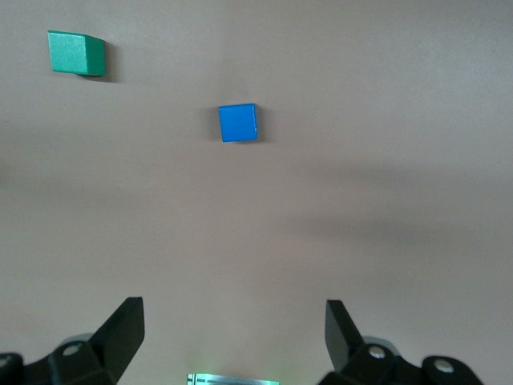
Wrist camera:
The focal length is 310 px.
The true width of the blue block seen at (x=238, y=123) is 53 millimeters.
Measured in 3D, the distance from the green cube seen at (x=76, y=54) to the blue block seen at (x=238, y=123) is 229 millimeters.
